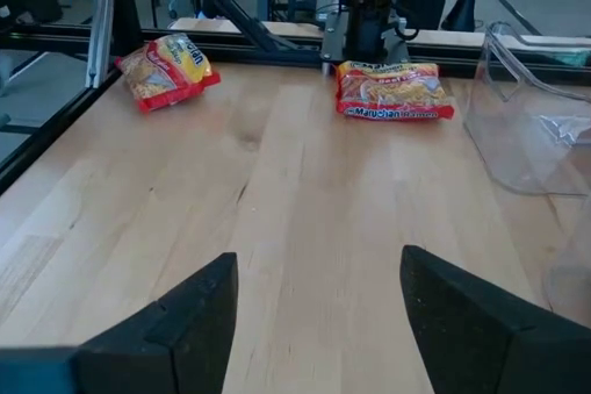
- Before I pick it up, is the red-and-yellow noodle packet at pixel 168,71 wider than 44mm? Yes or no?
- Yes
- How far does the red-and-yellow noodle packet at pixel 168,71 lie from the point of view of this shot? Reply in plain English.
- About 463mm from the camera.
